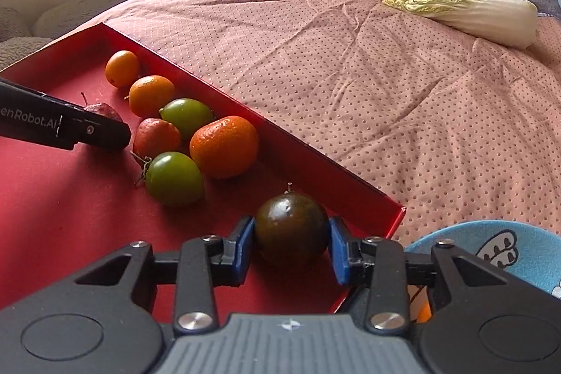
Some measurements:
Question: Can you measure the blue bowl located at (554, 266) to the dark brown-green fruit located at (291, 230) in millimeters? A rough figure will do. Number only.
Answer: 168

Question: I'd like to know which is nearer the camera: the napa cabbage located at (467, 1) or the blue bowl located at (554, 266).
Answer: blue bowl

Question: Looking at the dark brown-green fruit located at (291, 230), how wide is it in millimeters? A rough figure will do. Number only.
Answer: 31

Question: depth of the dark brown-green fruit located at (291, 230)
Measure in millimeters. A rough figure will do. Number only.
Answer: 124

